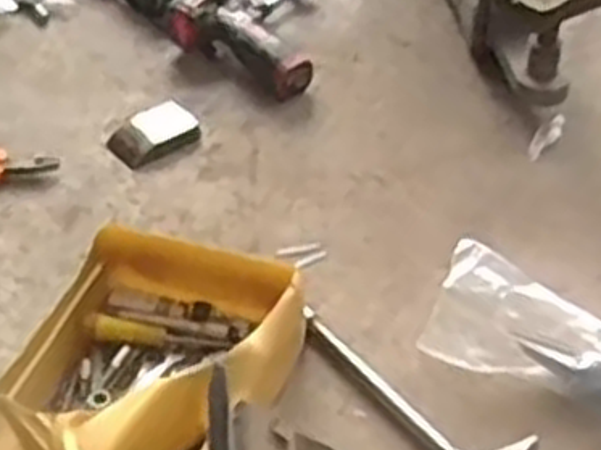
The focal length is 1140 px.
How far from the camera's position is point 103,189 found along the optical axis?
1249 mm

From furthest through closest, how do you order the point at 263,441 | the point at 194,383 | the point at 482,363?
the point at 482,363 > the point at 194,383 > the point at 263,441

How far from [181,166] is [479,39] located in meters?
0.411

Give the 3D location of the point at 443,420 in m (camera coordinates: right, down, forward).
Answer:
(0.130, 0.176, 1.019)

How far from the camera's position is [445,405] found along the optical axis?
102.6 centimetres

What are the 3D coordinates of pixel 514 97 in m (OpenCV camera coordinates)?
(0.259, -0.154, 1.367)

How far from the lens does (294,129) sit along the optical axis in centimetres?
131.6

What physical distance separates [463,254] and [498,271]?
0.121ft

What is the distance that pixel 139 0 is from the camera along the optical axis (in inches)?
59.98

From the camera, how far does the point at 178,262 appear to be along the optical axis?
41.89 inches

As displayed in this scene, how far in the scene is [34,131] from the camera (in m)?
1.309

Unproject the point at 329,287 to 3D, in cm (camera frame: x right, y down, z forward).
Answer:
(2.9, 6.3, 113.5)

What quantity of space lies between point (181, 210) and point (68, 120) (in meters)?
0.200

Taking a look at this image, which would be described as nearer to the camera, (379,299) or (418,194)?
(379,299)

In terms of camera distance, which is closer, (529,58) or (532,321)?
(532,321)

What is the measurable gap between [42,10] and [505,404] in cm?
84.1

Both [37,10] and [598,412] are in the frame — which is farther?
[37,10]

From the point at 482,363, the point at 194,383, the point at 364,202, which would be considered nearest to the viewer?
the point at 194,383

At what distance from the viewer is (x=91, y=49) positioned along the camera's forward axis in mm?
1439

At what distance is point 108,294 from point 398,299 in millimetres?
283

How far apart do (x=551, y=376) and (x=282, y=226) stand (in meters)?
0.337

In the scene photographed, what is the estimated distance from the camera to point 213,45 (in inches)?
55.94

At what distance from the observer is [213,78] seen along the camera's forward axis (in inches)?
54.49
